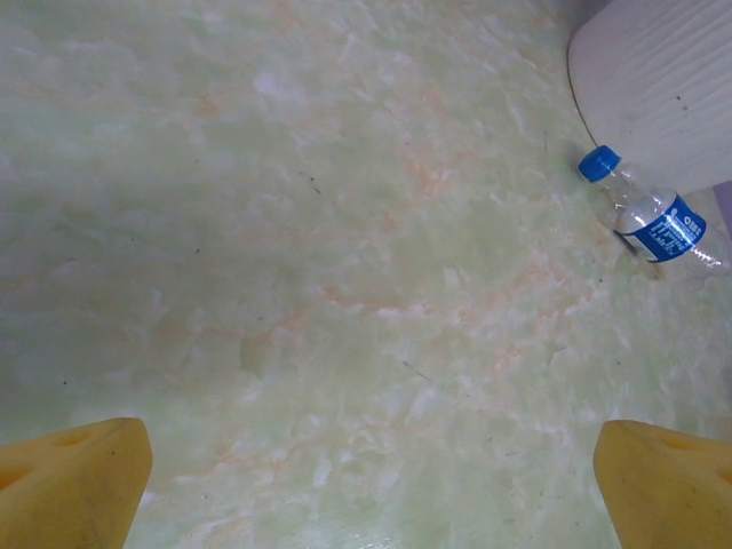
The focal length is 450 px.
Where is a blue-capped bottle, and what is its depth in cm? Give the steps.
Pixel: (669, 235)
Edge pixels: (583, 159), (716, 274)
Apparent span = sqrt((716 - 583)^2 + (274 - 159)^2) = 176 px
True span ≈ 15.9 cm
Depth = focal length * true span / apparent span = 450 * 15.9 / 176 = 40.7 cm
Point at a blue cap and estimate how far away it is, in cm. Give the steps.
Pixel: (601, 160)
Edge pixels: (589, 154), (608, 173)
Apparent span = sqrt((608 - 589)^2 + (173 - 154)^2) = 27 px
True span ≈ 2.4 cm
Depth = focal length * true span / apparent span = 450 * 2.4 / 27 = 40.0 cm
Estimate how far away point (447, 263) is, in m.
0.30
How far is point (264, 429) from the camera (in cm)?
20.7
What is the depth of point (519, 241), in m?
0.34
